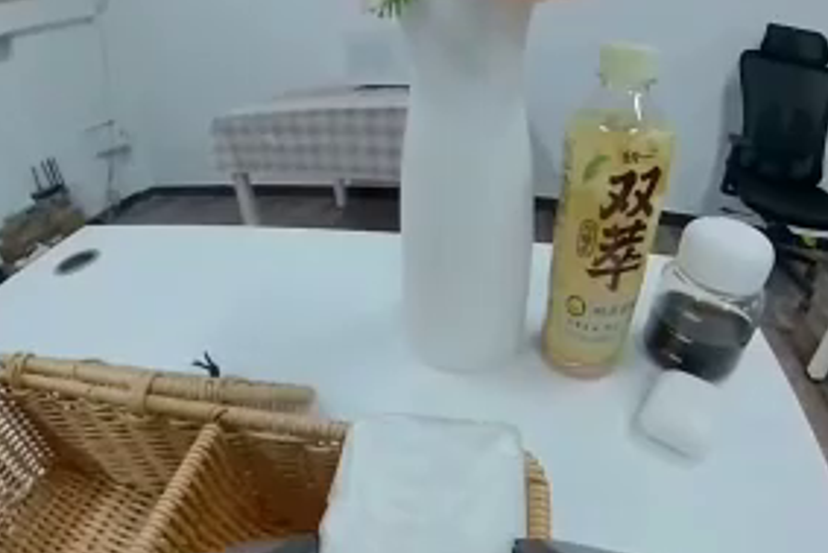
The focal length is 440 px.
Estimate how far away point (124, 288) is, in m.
0.441
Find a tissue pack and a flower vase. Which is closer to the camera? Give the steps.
Tissue pack: pixel (428, 475), depth ~ 11.9 cm
Flower vase: pixel (469, 171), depth ~ 24.1 cm
Comparison: 11.9 < 24.1
Closer to the camera: tissue pack
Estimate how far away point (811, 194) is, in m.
1.546
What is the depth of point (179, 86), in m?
2.510
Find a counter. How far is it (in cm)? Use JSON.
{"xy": [235, 302], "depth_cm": 40.6}
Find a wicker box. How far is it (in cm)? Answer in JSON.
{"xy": [30, 446], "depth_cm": 22.5}
